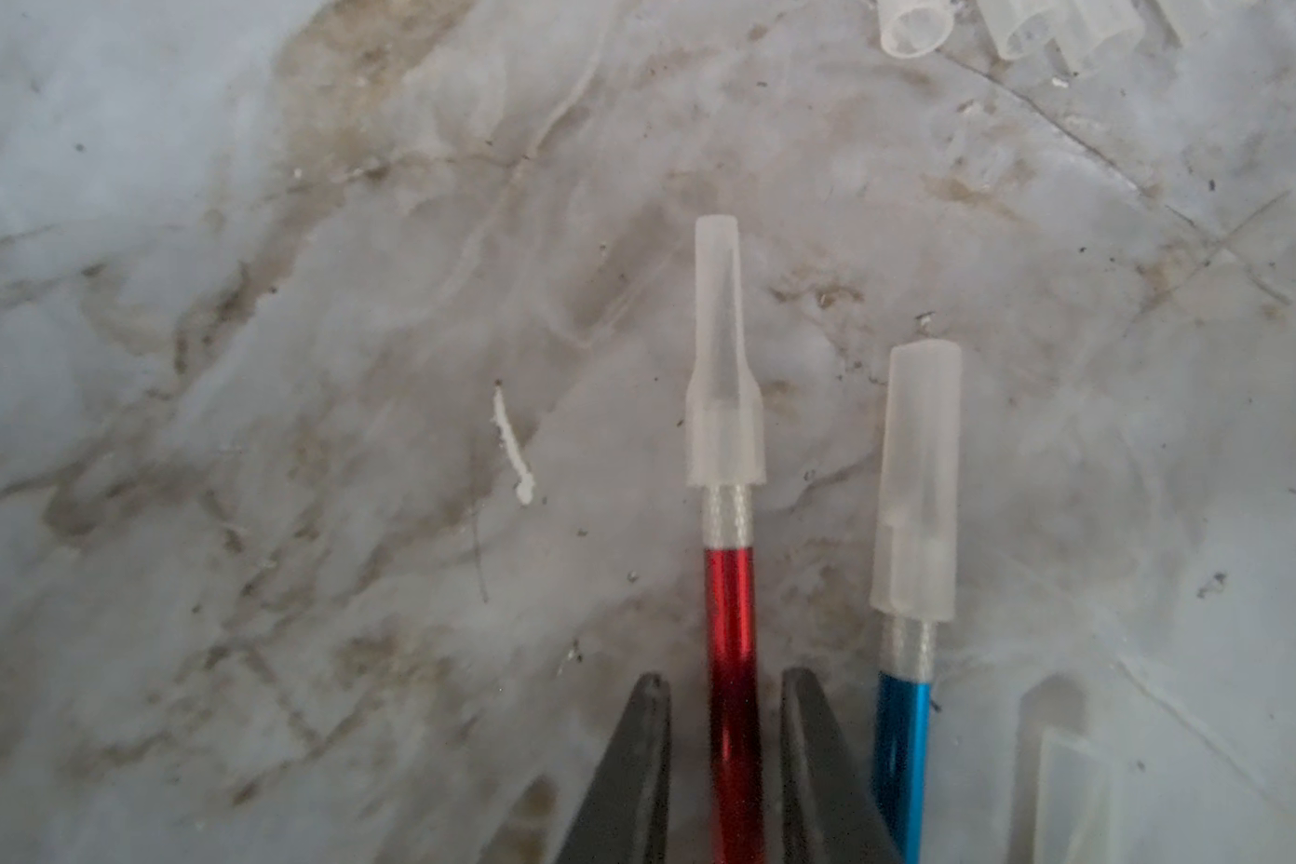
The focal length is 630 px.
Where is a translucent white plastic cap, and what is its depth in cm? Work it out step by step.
Pixel: (922, 445)
Opposite edges: (879, 478), (957, 481)
Apparent span = √((957 − 879)² + (481 − 478)²) = 78 px
Real span ≈ 1.3 cm
Depth = focal length × real span ÷ apparent span = 630 × 1.3 ÷ 78 = 10.5 cm
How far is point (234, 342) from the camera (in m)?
0.100
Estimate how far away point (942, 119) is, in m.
0.116
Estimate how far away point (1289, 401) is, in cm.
11.3
